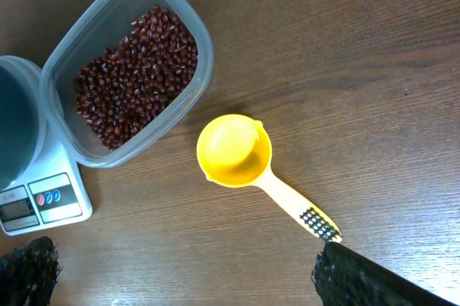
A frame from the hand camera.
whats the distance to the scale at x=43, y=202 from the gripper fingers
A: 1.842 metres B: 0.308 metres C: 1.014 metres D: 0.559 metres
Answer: B
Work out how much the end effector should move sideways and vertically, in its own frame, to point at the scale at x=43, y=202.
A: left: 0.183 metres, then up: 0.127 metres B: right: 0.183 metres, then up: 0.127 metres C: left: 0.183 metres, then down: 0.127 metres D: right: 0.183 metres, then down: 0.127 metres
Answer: C
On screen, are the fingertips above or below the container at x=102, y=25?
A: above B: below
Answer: B
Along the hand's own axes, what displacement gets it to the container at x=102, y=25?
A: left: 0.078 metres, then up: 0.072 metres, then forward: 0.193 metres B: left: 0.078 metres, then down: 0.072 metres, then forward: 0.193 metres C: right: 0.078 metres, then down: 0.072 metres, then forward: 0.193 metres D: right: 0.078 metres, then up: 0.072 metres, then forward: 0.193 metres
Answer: A
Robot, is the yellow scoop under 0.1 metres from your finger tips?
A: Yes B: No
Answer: B
